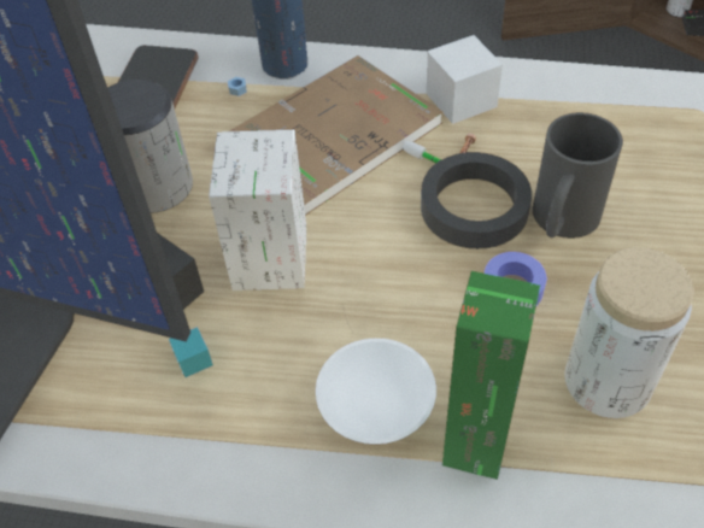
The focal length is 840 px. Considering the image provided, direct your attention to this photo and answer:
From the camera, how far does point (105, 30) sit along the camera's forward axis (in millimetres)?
1013

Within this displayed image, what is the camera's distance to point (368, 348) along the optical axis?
2.257 feet

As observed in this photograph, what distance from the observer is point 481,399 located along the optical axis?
1.799ft

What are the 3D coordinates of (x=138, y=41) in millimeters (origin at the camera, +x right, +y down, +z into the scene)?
(-253, -263, 997)

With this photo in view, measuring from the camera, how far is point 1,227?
506 mm

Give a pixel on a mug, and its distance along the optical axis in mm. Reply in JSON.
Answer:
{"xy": [575, 176], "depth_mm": 716}

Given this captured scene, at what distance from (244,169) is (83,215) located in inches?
8.78

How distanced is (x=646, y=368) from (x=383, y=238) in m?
0.282

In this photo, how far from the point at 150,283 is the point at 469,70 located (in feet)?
1.543

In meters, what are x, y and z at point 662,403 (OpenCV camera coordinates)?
(0.250, 0.112, 0.667)

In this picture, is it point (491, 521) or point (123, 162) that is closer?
point (123, 162)

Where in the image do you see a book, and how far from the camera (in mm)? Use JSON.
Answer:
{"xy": [346, 125], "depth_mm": 863}

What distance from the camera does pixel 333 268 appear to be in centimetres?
76.7

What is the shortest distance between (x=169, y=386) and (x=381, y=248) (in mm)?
228

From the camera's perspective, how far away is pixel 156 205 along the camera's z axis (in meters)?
0.807

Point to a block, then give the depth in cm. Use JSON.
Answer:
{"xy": [463, 78], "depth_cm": 84.1}

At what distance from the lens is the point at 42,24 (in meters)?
0.362

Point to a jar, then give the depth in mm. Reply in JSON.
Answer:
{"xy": [628, 330], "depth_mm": 569}

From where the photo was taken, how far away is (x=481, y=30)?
6.715 feet
